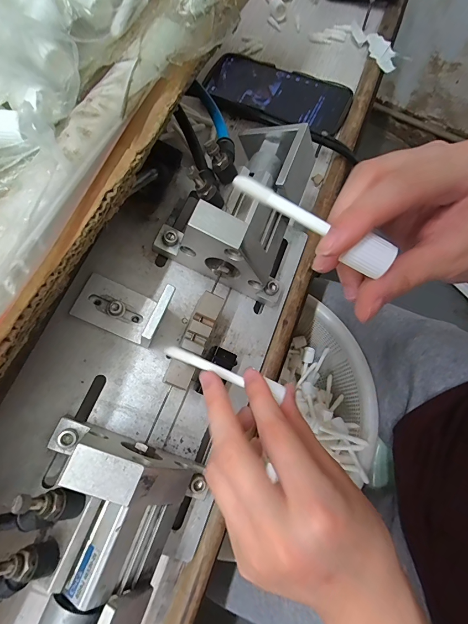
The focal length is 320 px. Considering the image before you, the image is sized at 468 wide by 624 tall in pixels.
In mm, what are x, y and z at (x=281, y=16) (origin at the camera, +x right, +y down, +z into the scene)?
(63, -394, 431)

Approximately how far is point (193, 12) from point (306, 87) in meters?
0.220

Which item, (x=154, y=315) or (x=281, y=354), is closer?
(x=154, y=315)

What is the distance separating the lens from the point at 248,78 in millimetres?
382

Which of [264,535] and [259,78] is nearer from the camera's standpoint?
[264,535]

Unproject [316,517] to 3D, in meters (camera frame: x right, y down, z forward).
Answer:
(0.035, 0.088, 0.138)

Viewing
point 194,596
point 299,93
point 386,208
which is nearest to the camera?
point 386,208

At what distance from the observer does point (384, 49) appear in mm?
397

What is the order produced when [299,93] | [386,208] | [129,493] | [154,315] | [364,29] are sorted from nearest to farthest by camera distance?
1. [386,208]
2. [129,493]
3. [154,315]
4. [299,93]
5. [364,29]

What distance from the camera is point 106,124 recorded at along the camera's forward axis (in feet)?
0.565

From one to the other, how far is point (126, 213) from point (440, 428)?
41.3 centimetres

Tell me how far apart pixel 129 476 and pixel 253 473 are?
0.063 metres

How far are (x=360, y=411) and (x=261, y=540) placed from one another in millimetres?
337

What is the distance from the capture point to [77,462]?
0.158 metres

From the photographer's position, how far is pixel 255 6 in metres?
0.444

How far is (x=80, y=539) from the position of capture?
0.161m

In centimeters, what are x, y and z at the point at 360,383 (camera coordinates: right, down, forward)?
(17.6, 10.0, 45.0)

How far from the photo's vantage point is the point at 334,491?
0.149 m

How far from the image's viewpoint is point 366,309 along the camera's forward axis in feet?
0.503

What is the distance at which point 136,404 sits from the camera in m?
0.235

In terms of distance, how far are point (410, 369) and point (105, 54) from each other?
0.431 meters

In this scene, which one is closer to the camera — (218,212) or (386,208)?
(386,208)

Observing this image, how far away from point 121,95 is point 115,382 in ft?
0.594
